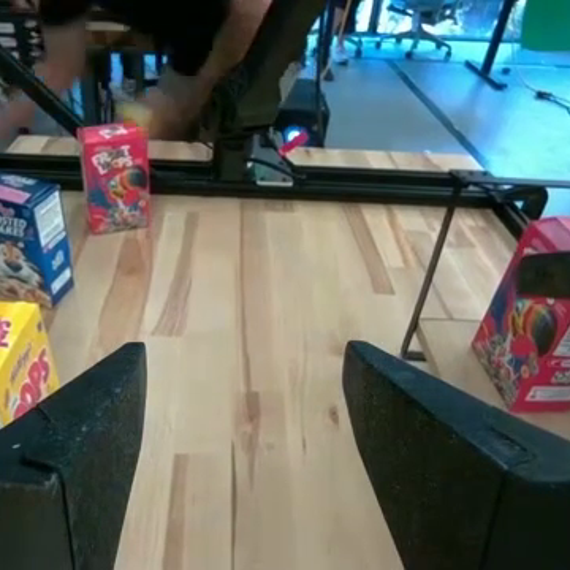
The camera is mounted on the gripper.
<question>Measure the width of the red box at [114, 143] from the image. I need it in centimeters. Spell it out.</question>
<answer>seven centimetres</answer>
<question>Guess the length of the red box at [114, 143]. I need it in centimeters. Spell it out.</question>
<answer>twelve centimetres</answer>
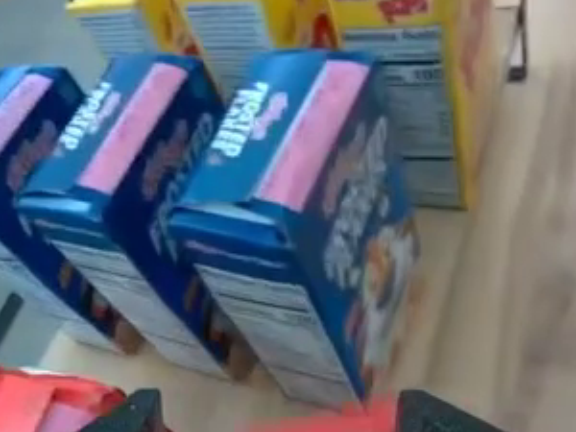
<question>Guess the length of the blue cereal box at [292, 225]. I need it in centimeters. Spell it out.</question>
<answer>twelve centimetres</answer>
